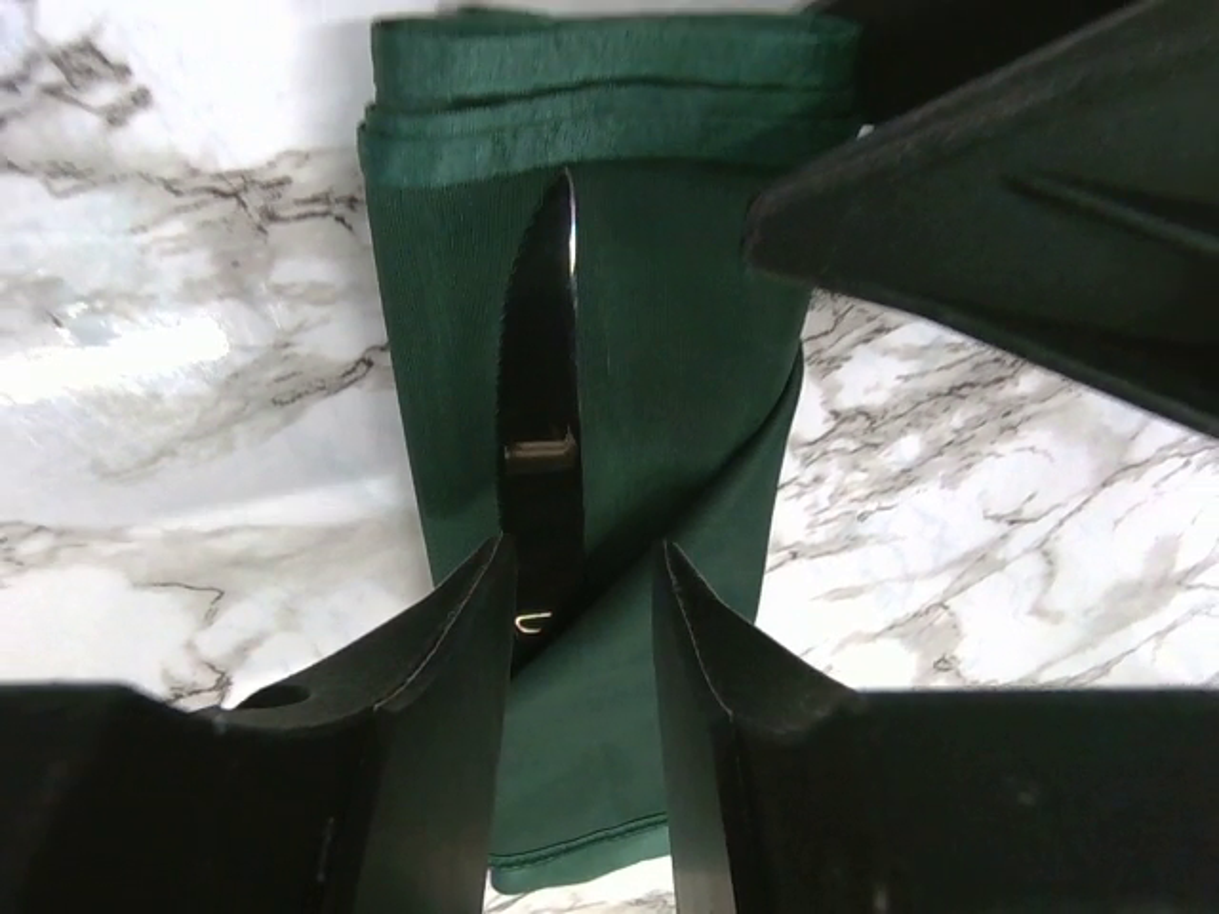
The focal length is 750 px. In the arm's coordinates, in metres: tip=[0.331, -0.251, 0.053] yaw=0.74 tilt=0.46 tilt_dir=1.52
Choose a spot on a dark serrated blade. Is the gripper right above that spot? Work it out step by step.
Dark serrated blade: at (539, 400)
Where the gripper would land: (551, 497)
Error right in the image: about -0.002 m
Error up in the image: about 0.025 m
Image right, in the arm's axes = (cos(yaw), sin(yaw)) = (cos(0.74), sin(0.74)) = (0.738, 0.674)
Image up, in the arm's axes = (-sin(yaw), cos(yaw)) = (-0.674, 0.738)
Move = error right * image right + error up * image up = -0.002 * (0.738, 0.674) + 0.025 * (-0.674, 0.738) = (-0.018, 0.017) m
New position = tip + move = (0.331, -0.251) + (-0.018, 0.017) = (0.313, -0.234) m
Distance to move = sqrt((-0.018)^2 + 0.017^2) = 0.025 m
Lined up (within 0.02 m)? 0.025 >= 0.02, so no
